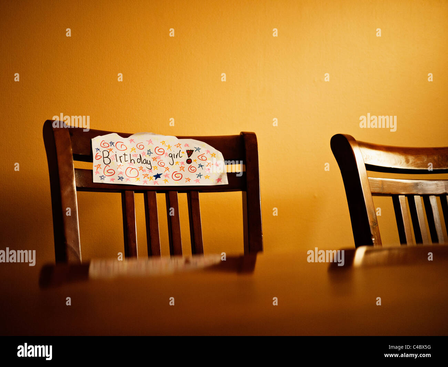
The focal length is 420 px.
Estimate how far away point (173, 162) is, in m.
0.915
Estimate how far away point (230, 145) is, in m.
0.963
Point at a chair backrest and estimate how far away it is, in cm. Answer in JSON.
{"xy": [82, 181], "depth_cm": 82.1}
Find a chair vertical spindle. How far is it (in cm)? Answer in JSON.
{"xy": [129, 224], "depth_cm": 82.3}
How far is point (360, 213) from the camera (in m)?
0.869
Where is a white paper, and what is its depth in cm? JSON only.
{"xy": [156, 161], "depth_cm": 90.7}
